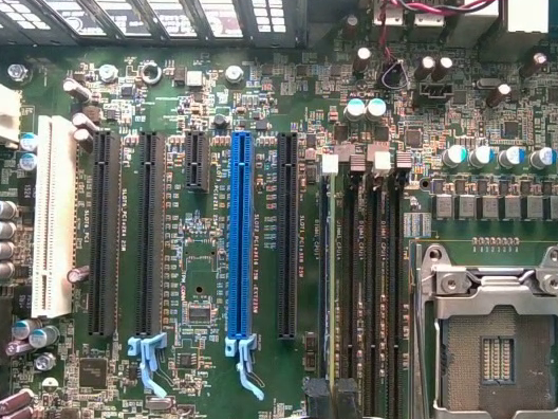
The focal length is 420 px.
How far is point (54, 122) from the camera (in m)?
0.178
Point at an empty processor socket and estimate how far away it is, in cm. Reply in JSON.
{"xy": [503, 343], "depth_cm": 18.8}
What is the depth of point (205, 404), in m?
0.187
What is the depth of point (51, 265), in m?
0.176
